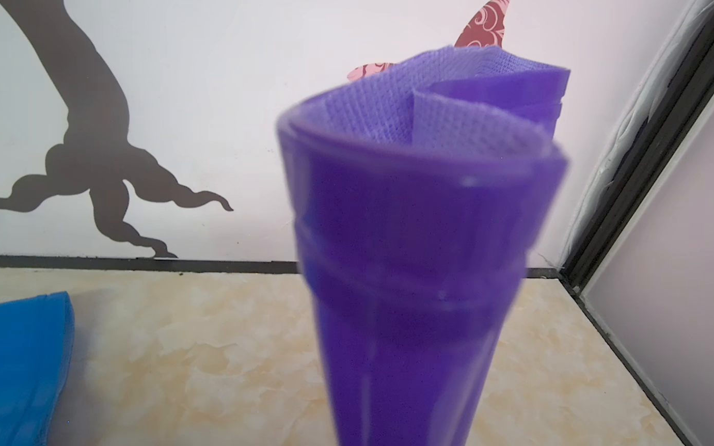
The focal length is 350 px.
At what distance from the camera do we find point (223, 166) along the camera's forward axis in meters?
0.395

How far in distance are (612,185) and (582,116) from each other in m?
0.114

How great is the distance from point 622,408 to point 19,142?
2.122ft

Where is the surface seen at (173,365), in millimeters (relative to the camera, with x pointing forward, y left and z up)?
(307, 157, -114)

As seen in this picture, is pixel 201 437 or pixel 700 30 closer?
pixel 201 437

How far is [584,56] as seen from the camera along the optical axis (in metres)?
0.362

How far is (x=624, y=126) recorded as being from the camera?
41.1cm

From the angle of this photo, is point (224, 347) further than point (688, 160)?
No

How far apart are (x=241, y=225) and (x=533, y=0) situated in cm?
38.8

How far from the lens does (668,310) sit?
16.21 inches

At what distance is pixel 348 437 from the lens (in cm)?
7.4

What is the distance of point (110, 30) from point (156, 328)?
253mm

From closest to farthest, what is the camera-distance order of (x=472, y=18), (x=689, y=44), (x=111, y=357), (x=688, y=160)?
(x=111, y=357) < (x=472, y=18) < (x=689, y=44) < (x=688, y=160)

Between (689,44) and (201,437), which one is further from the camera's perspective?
(689,44)

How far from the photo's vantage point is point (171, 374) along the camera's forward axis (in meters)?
0.300

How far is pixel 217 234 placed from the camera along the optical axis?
0.430 metres

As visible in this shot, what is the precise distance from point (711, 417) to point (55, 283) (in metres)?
0.703

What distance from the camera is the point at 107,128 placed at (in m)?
0.364

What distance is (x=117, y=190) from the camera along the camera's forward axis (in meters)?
0.396

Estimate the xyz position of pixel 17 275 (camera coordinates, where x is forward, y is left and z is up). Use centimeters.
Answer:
(35.7, 32.8, -4.8)

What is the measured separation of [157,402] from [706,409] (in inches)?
22.03

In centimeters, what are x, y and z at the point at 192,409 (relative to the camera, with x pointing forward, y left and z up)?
(28.0, 12.8, -13.7)

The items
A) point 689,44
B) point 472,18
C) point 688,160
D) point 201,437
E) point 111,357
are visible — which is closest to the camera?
point 201,437
